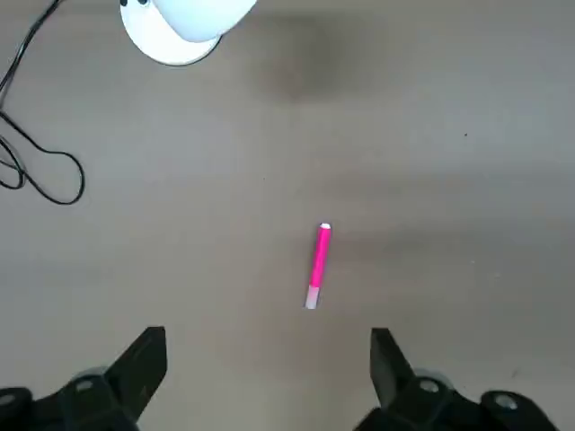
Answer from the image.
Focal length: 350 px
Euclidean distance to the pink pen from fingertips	0.369m
